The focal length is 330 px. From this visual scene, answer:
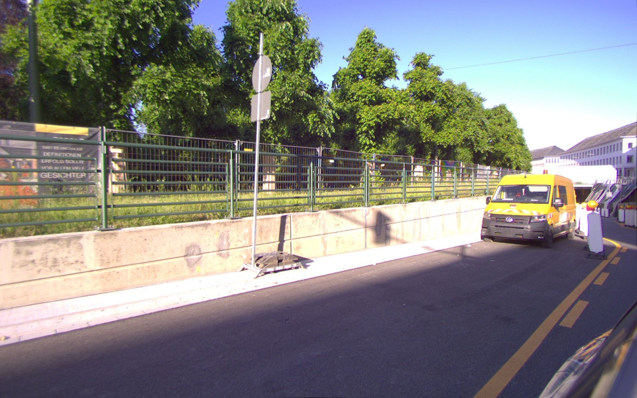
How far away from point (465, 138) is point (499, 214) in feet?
62.9

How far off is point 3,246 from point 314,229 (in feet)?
16.2

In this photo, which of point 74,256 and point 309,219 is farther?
point 309,219

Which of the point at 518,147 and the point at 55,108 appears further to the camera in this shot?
the point at 518,147

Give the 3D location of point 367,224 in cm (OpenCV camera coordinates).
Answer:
(138, 73, 854)

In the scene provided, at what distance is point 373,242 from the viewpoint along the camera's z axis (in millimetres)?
8741

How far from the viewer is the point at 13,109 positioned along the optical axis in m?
13.4

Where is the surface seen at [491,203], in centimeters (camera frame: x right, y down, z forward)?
(636, 27, 1179)

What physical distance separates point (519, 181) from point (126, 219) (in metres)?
12.5

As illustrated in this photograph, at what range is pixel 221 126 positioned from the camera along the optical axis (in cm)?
1959

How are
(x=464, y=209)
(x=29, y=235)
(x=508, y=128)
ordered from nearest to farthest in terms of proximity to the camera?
1. (x=29, y=235)
2. (x=464, y=209)
3. (x=508, y=128)

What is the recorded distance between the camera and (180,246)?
5223 mm

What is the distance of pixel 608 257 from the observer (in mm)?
8512

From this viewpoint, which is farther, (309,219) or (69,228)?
(309,219)

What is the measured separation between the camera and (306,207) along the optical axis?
324 inches

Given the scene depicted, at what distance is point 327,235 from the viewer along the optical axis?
7492 mm

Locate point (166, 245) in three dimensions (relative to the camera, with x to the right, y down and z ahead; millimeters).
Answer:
(-2284, 743, 5096)

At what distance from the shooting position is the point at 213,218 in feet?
19.9

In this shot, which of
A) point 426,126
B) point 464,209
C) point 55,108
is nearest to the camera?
point 464,209

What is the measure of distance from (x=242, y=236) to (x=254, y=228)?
12.9 inches

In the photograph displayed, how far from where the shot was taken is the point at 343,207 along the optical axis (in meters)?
8.32

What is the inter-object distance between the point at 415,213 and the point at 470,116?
23342mm

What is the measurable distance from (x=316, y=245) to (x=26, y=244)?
15.9 feet
